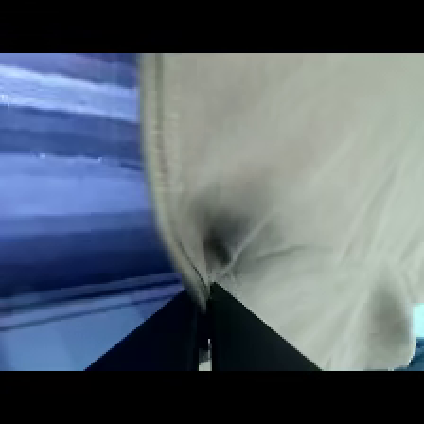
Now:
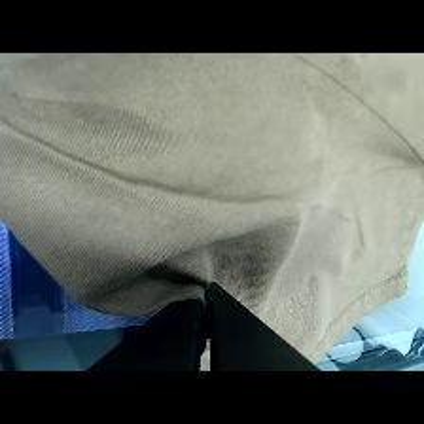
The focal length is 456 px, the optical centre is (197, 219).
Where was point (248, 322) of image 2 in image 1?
on the gripper
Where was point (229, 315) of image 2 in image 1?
on the gripper
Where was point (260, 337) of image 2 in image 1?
on the gripper
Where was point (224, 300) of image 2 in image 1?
on the gripper
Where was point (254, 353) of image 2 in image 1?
on the gripper
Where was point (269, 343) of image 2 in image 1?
on the gripper
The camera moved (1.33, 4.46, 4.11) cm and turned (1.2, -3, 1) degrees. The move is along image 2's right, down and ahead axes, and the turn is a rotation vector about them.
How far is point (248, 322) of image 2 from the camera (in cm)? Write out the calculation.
In image 1: it moves with the camera, so can't triangulate
Depth by eye ≈ 12.6 cm
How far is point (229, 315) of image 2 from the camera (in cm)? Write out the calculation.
In image 1: it moves with the camera, so can't triangulate
Depth by eye ≈ 13.2 cm
